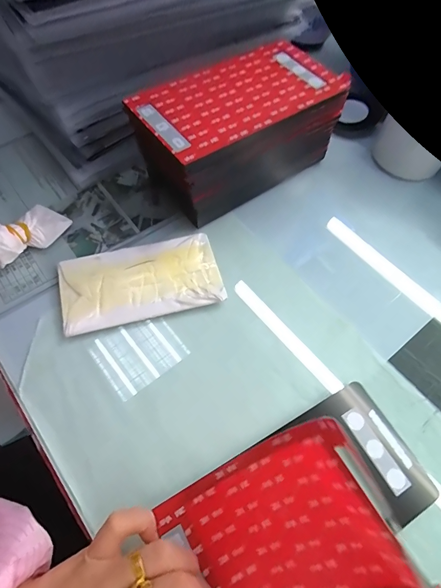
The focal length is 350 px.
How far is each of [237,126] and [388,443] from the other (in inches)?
11.78

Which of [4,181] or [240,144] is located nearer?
[240,144]

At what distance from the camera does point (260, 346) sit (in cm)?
32.1

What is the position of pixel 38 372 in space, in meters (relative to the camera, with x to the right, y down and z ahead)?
(-0.155, 0.067, 0.298)

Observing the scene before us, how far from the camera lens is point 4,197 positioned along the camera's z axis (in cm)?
38.3

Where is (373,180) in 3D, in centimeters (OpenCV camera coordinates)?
(20.1, -14.9, 46.1)

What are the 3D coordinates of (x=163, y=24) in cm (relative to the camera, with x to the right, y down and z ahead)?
(-5.4, -25.5, 33.2)

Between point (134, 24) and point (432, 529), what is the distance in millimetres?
478

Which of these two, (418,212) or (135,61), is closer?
(135,61)

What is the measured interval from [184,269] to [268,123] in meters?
0.16

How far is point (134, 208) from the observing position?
39.4 cm

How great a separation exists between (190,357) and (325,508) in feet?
0.52

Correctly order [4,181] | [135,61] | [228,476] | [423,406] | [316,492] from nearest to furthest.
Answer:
[316,492]
[228,476]
[423,406]
[135,61]
[4,181]

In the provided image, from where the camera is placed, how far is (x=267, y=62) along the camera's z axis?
1.222 feet

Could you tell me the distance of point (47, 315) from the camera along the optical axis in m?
0.32

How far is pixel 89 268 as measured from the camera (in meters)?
0.34

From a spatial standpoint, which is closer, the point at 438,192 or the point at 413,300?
the point at 413,300

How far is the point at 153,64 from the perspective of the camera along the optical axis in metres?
0.37

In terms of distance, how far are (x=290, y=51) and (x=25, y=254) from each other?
0.35 m

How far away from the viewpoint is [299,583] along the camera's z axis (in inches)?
8.58

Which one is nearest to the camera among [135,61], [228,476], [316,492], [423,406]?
[316,492]

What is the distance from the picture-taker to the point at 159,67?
37.4 cm

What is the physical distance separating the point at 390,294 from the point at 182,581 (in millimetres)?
301
